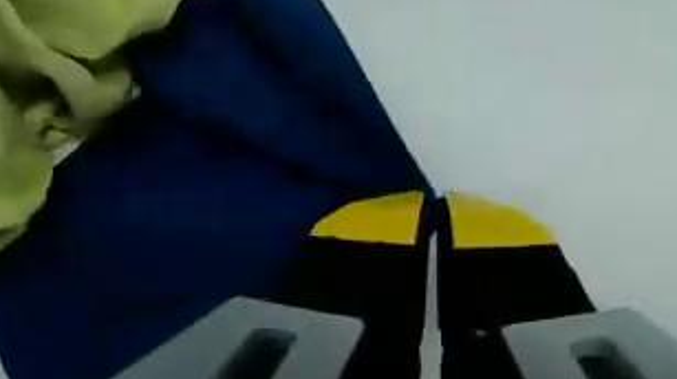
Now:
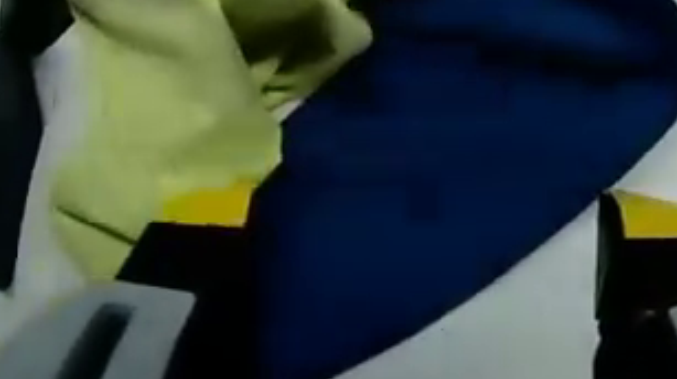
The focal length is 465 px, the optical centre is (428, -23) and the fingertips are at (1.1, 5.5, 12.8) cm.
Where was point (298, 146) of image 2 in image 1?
[64, 191]
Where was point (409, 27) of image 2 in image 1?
[156, 93]
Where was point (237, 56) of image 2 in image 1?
[3, 102]
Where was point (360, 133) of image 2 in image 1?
[108, 190]
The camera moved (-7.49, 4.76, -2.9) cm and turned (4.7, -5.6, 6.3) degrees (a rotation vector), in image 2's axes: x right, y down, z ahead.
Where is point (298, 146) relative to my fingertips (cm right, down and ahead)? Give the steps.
In image 1: (64, 191)
Lens distortion: too large to triangulate
Depth ~ 16.4 cm
Right of the camera ~ -4.9 cm
Down from the camera ~ 6.4 cm
From the fingertips = (right, down, depth) - fingertips = (-4.9, 6.4, 16.4) - (1.1, 5.5, 12.8) = (-6.0, 0.9, 3.6) cm
Would the fingertips close on that exact spot? no
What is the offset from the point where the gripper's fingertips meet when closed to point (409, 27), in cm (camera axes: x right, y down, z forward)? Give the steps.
In image 1: (156, 93)
Lens distortion: too large to triangulate
Depth ~ 18.2 cm
Right of the camera = (x - centre x) * depth / focal length = (409 - 428) * 18.2 / 465 = -0.7 cm
Down from the camera = (y - centre y) * depth / focal length = (27 - (-23)) * 18.2 / 465 = 2.0 cm
From the fingertips = (right, down, depth) - fingertips = (-0.7, 2.0, 18.2) - (1.1, 5.5, 12.8) = (-1.8, -3.5, 5.4) cm
Would the fingertips close on that exact spot? no
